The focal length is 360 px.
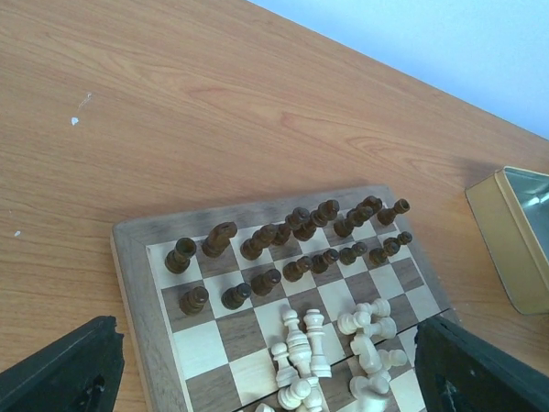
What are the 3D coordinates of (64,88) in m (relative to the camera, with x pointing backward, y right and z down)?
(-0.306, -0.183, -0.102)

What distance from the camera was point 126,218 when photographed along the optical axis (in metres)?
0.278

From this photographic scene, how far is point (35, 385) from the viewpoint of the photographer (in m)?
0.060

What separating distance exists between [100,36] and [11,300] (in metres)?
0.263

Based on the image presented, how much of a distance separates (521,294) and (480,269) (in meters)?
0.051

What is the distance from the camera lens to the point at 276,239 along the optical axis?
294 millimetres

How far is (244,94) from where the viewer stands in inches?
15.83

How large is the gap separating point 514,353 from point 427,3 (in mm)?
472

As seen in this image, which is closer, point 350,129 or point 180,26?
point 180,26

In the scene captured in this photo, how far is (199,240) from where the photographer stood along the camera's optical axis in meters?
0.270

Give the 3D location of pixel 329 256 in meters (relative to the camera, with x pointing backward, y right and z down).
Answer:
(-0.286, 0.043, 0.040)

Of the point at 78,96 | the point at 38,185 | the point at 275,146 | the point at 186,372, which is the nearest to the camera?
the point at 186,372

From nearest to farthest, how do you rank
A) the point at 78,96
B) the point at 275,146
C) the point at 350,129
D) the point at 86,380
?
1. the point at 86,380
2. the point at 78,96
3. the point at 275,146
4. the point at 350,129

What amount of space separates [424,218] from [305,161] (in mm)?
169

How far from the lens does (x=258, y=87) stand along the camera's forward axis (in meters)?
0.418

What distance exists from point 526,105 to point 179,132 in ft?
2.197

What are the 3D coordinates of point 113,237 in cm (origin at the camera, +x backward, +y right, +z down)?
(-24.6, -11.2, 2.2)

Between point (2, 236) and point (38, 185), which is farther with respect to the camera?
point (38, 185)

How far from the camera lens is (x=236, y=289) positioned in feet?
0.784

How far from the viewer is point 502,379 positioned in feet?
0.200

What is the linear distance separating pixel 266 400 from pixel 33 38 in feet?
1.182

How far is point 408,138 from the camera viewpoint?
0.508 m

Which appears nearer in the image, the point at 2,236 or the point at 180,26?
the point at 2,236
